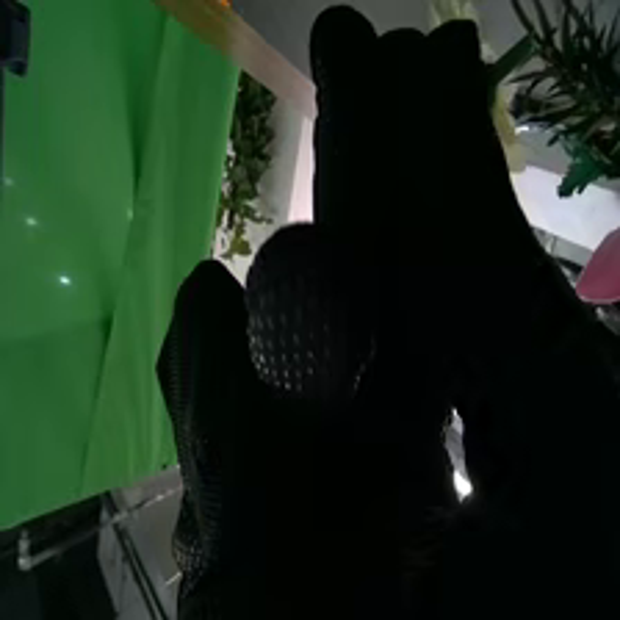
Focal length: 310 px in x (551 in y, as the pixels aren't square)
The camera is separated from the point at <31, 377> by 1.050 m.
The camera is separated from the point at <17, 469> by 1.058 m.
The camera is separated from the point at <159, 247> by 1.234 m.
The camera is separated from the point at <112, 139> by 1.075 m.
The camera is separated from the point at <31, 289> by 1.013 m.
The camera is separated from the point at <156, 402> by 1.321 m.
